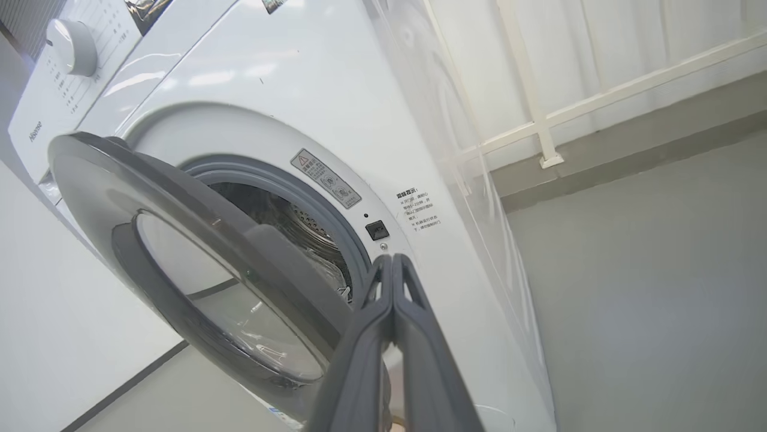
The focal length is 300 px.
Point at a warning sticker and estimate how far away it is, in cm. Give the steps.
Pixel: (304, 161)
Edge pixels: (296, 154), (356, 203)
Size in pixels = sqrt((356 - 296)^2 + (203 - 154)^2) = 77 px
Real size: about 8.0 cm
Depth = focal length * real size / size in pixels = 300 * 8.0 / 77 = 31.2 cm
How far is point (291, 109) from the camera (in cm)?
26.6
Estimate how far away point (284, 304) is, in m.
0.182
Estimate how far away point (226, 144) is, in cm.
31.9
